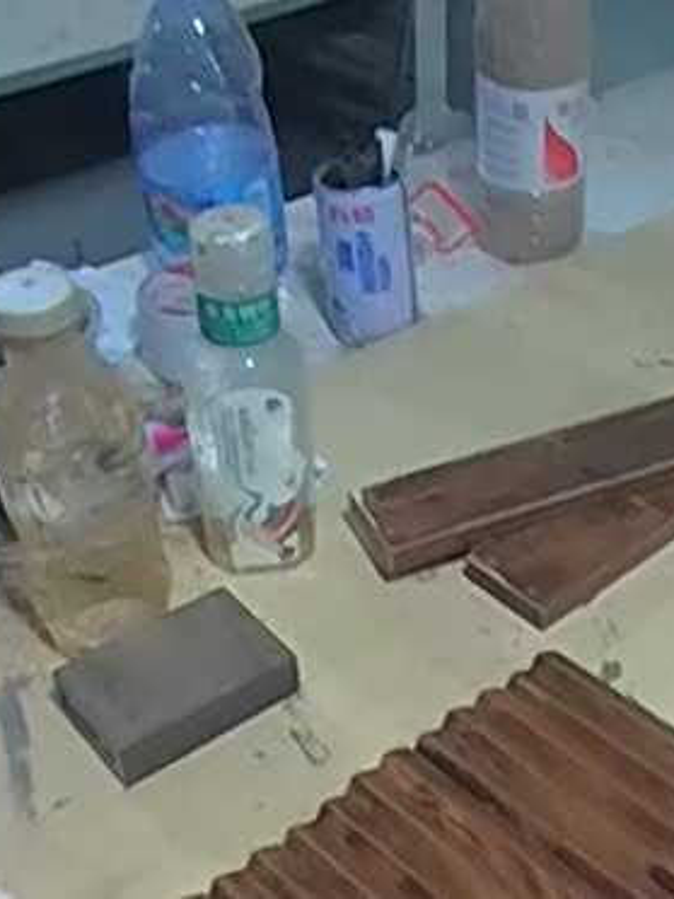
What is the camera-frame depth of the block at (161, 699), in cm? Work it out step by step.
Edges: (81, 735), (271, 630)
True span across the line of sight ≈ 10.8 cm
Span in the image = √((271 − 81)² + (735 − 630)²) = 217 px
Focal length ≈ 1370 px
Depth = focal length × true span / span in the image = 1370 × 10.8 / 217 = 68.2 cm
